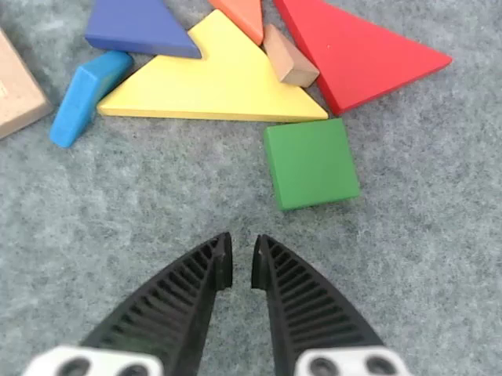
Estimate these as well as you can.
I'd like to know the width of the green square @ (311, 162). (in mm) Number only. 37
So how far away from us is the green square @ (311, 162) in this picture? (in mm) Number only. 157
